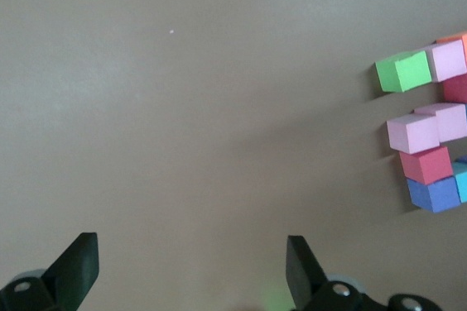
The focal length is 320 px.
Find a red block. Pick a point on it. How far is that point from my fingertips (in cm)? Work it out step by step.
Where the fingertips would meet: at (193, 251), depth ≈ 16.4 cm
Red block: at (427, 167), depth ≈ 61.6 cm
Forward = object depth − fingertip depth = 61.6 − 16.4 = 45.2 cm
Right of the fingertips ≈ 42.4 cm
Down from the fingertips ≈ 1.0 cm
Straight-line distance = √(forward² + right² + down²) = √(45.2² + 42.4² + 1.0²) = 62.0 cm
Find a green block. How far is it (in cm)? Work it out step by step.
Position in the image: (403, 72)
Edge pixels: (399, 54), (408, 88)
Size in pixels = √((408 − 399)² + (88 − 54)²) = 35 px
Actual size ≈ 6.7 cm
Depth = focal length × actual size ÷ size in pixels = 320 × 6.7 ÷ 35 = 61.3 cm
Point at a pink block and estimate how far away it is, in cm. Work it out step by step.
Position in the image: (451, 114)
Edge pixels: (438, 103), (447, 140)
Size in pixels = √((447 − 438)² + (140 − 103)²) = 38 px
Actual size ≈ 7.5 cm
Depth = focal length × actual size ÷ size in pixels = 320 × 7.5 ÷ 38 = 63.2 cm
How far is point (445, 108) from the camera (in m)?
0.606
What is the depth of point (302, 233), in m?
0.674
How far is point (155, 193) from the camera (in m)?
0.631
